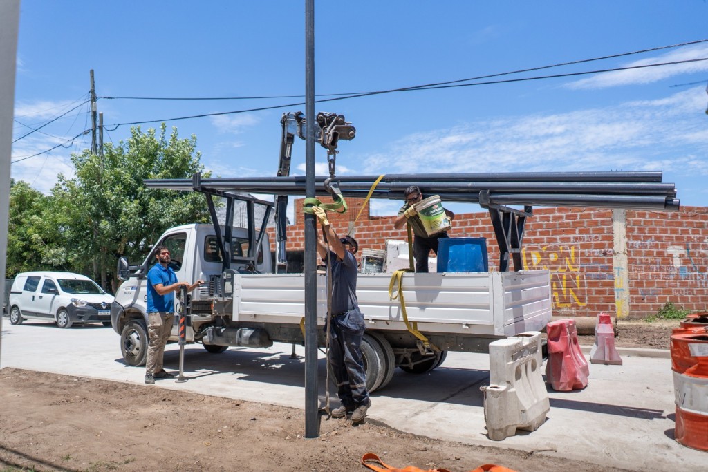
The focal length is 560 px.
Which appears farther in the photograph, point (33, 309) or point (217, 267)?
point (33, 309)

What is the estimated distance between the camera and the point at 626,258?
41.4ft

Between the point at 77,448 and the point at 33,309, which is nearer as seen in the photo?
the point at 77,448

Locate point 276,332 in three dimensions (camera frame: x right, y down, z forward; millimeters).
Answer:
(-1097, 1377, 7957)

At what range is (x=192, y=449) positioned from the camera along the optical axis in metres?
4.90

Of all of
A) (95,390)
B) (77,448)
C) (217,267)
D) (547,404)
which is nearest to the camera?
(77,448)

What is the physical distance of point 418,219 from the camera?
273 inches

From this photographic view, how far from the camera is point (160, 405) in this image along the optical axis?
6.62m

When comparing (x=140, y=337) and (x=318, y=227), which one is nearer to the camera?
(x=318, y=227)

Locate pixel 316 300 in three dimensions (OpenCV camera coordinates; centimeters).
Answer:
(-34, 59, 510)

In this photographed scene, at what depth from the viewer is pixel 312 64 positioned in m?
5.09

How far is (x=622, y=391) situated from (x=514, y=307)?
83.3 inches

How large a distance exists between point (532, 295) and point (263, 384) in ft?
12.9

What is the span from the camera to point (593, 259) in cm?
1274

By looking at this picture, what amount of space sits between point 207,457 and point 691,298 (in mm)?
12309

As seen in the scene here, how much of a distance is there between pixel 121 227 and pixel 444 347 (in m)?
14.3

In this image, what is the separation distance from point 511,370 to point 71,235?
56.8 ft

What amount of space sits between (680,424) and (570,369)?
6.87ft

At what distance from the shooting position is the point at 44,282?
1794cm

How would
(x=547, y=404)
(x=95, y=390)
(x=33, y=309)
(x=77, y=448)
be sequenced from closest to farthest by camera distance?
(x=77, y=448), (x=547, y=404), (x=95, y=390), (x=33, y=309)

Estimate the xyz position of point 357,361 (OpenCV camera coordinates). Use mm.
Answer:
(32, 1280, 5688)

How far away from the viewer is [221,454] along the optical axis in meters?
4.74

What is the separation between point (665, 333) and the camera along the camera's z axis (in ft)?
36.4
